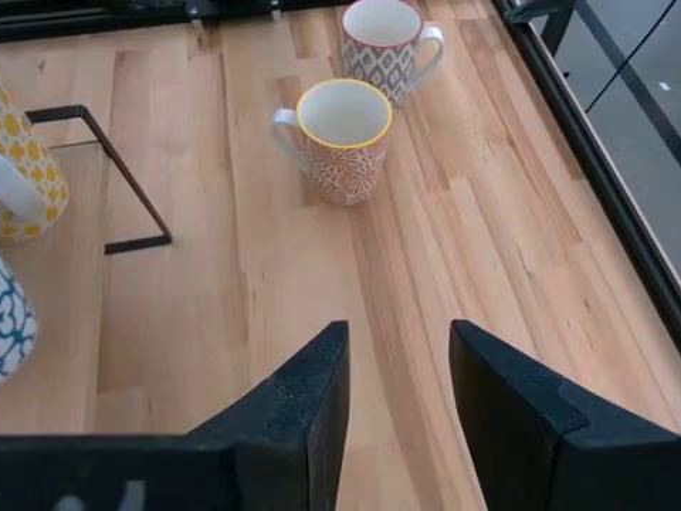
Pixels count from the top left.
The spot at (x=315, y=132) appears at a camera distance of 0.433 m.
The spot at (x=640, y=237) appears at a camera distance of 0.454 m.
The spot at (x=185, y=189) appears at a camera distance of 0.511 m.
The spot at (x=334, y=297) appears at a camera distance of 0.447 m.
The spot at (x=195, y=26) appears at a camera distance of 0.646 m.
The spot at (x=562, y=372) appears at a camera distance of 0.409 m.
